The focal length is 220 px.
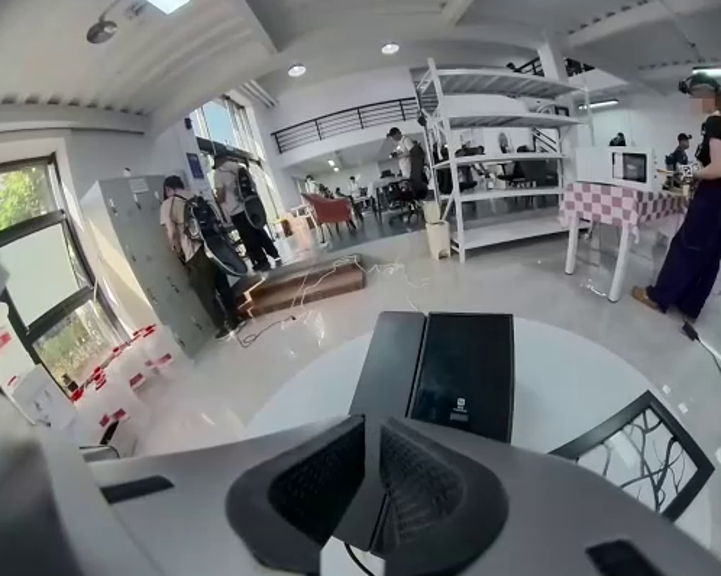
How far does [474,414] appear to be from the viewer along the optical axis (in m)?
0.116

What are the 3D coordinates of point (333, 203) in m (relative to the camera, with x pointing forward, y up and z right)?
(3.482, 1.380, -0.438)

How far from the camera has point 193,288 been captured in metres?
2.067

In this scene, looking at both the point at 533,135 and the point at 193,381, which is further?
the point at 533,135

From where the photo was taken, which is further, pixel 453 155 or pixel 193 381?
pixel 453 155

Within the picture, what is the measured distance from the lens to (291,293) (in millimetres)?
2316

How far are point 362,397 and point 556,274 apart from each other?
2.188 metres

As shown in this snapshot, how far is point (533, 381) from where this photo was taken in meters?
0.181

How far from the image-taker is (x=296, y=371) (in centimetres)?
133.1

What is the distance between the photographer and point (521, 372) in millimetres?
196

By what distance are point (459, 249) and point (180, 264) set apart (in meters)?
2.936

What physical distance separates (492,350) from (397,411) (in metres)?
0.083

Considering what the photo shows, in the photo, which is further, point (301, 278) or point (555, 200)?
point (555, 200)

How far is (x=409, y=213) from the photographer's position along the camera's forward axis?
11.855 feet

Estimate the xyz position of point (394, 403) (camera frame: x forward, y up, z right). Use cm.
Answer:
(14.2, -8.2, 2.4)

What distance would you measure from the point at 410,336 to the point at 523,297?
5.459 feet

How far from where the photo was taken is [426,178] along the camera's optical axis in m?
3.197

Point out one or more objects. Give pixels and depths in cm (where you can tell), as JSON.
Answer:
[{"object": "handset", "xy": [388, 359], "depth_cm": 16.8}, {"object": "desk", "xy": [610, 203]}]
